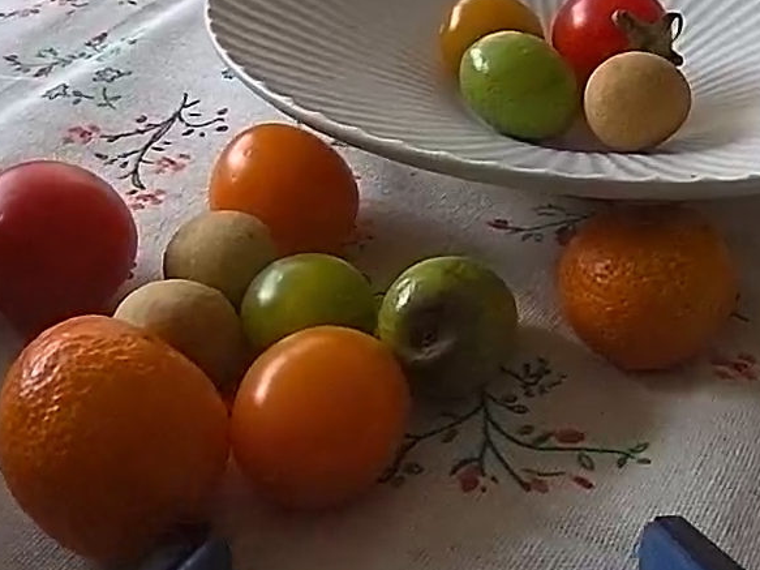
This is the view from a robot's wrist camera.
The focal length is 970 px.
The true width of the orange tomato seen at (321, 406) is 33 mm.
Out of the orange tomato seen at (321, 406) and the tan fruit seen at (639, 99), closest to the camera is the orange tomato.
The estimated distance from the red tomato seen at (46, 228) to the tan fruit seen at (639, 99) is 146 mm.
